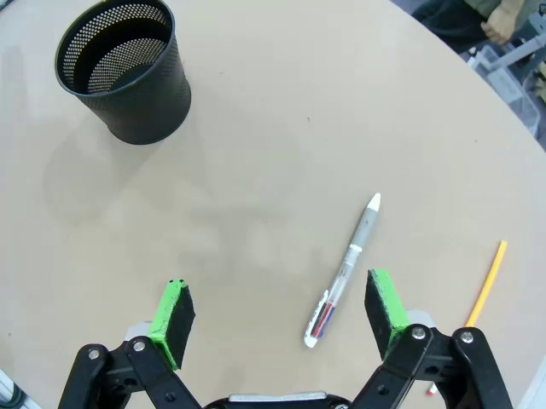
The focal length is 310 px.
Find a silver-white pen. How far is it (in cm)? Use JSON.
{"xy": [345, 272], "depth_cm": 25.2}
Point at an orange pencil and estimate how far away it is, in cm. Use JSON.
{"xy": [488, 284], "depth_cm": 27.4}
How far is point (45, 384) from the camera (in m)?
0.20
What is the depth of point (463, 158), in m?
0.28
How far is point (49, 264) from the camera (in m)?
0.22
